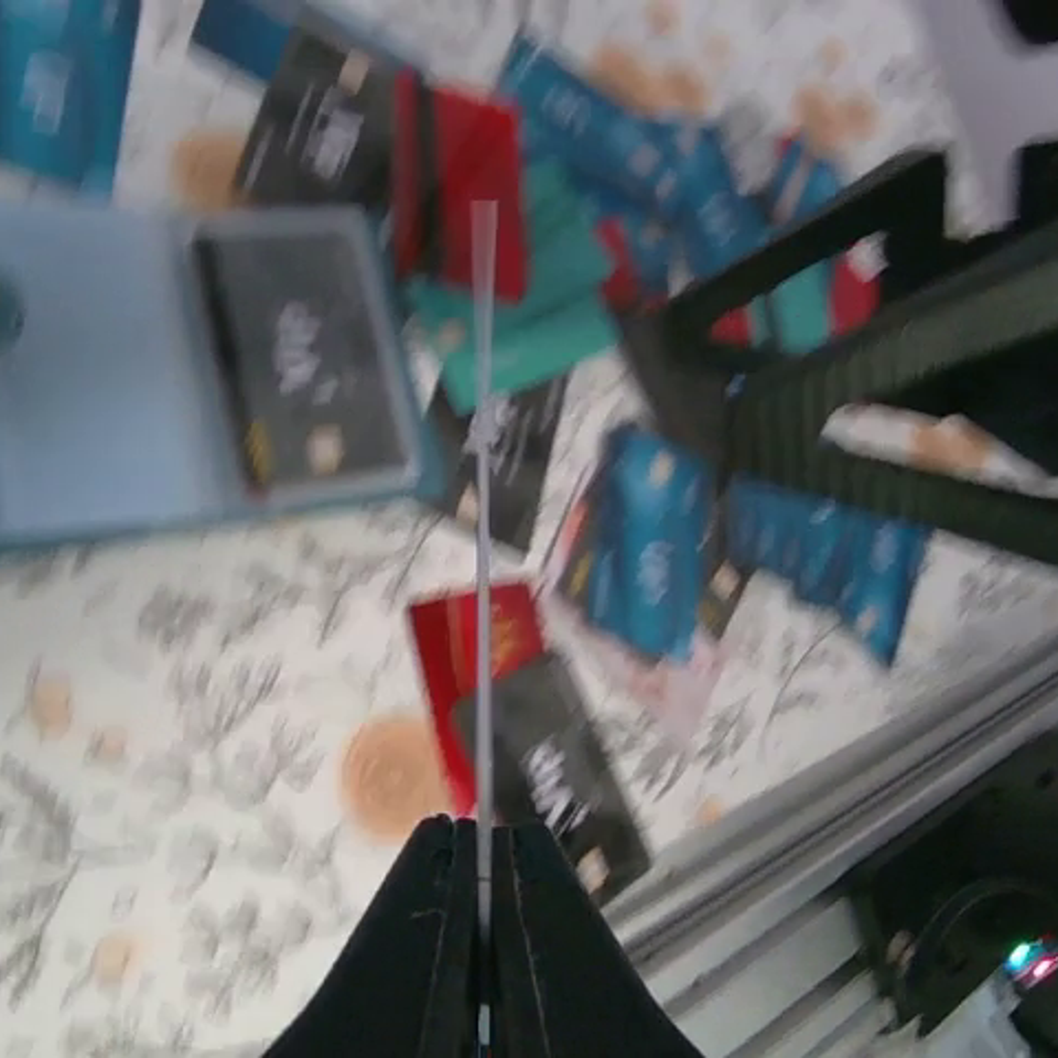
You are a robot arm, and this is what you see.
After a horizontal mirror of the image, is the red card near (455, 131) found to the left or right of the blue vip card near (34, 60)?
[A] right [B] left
B
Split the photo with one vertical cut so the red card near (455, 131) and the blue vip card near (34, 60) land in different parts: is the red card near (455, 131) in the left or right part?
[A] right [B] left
A
